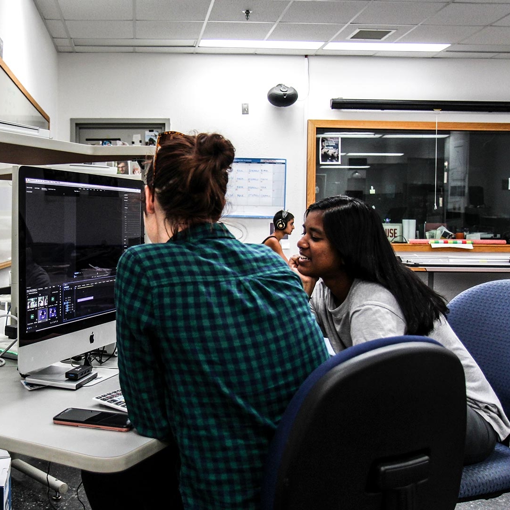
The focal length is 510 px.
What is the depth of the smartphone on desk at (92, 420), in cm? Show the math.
Edge pixels: (54, 416), (132, 425)
Real size ≈ 14.3 cm
Apparent size = √((132 - 54)² + (425 - 416)²) = 79 px
Depth = focal length · real size / apparent size = 510 · 14.3 / 79 = 92.3 cm
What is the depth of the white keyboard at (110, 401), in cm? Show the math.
Edge pixels: (93, 399), (124, 399)
Real size ≈ 6.5 cm
Apparent size = 124 - 93 = 31 px
Depth = focal length · real size / apparent size = 510 · 6.5 / 31 = 106.9 cm
